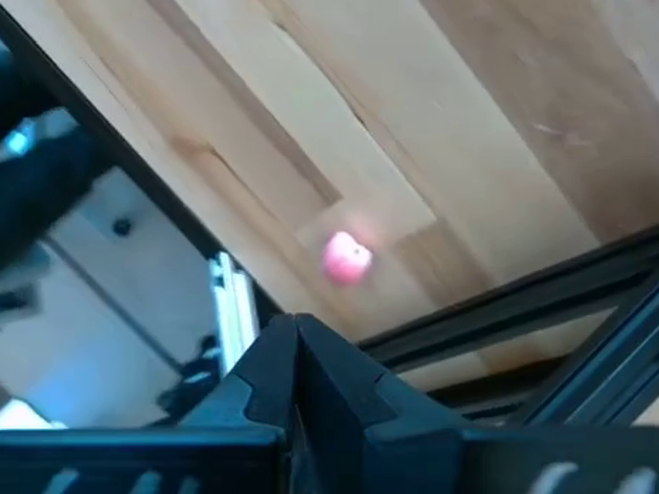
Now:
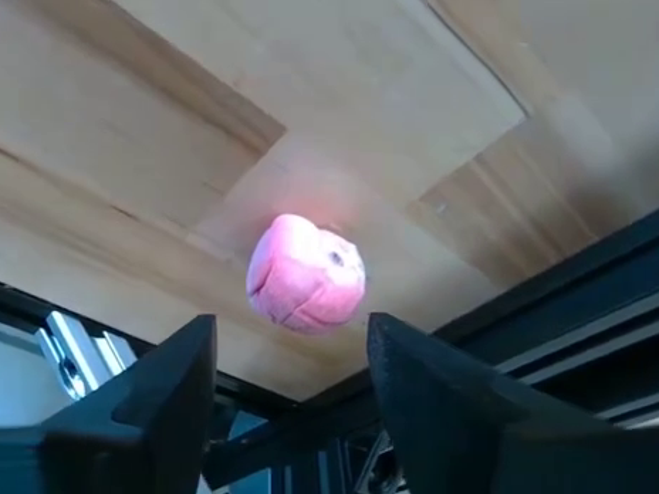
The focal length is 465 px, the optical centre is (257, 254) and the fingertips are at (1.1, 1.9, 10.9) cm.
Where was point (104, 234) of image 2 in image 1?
[262, 223]
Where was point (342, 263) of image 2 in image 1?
[355, 258]
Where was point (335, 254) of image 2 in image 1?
[357, 250]
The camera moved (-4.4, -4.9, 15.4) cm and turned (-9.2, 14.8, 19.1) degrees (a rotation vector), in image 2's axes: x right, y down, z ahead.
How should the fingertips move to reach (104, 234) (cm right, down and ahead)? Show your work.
In image 1: (262, 223)
Lens distortion: small
With the camera's turn undone = (262, 223) rotated by (9.2, -14.8, -19.1) degrees = (116, 166)
Parallax in y = 166 - 234 = -68 px
Pixels from centre = 166 - 254 = -88 px
Depth = (focal length * move down - pixels from centre * move ahead) / parallax = (465 * (-4.9) - (-88) * 15.4) / (-68) = (-2278.5 - (-1355.2)) / (-68) = -923.3 / (-68) = 13.6 cm
Right of the camera = (x - centre x) * depth / focal length = (104 - 257) * 13.6 / 465 = -4.5 cm
Down from the camera = (y - centre y) * depth / focal length = (234 - 254) * 13.6 / 465 = -0.6 cm
Offset = (right, down, depth) - fingertips = (-4.5, -0.6, 13.6) - (1.1, 1.9, 10.9) = (-5.6, -2.5, 2.7) cm
Between the fingers? no
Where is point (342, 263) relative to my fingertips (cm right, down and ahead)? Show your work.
In image 1: (355, 258)
Lens distortion: small
With the camera's turn undone = (355, 258) rotated by (9.2, -14.8, -19.1) degrees = (219, 172)
Parallax in x = 219 - 342 = -123 px
Pixels from centre = 219 - 257 = -38 px
Depth = (focal length * move right - pixels from centre * move ahead) / parallax = (465 * (-4.4) - (-38) * 15.4) / (-123) = (-2046 - (-585.2)) / (-123) = -1460.8 / (-123) = 11.9 cm
Right of the camera = (x - centre x) * depth / focal length = (342 - 257) * 11.9 / 465 = 2.2 cm
Down from the camera = (y - centre y) * depth / focal length = (263 - 254) * 11.9 / 465 = 0.2 cm
Offset = (right, down, depth) - fingertips = (2.2, 0.2, 11.9) - (1.1, 1.9, 10.9) = (1.1, -1.7, 1.0) cm
Between the fingers? maybe
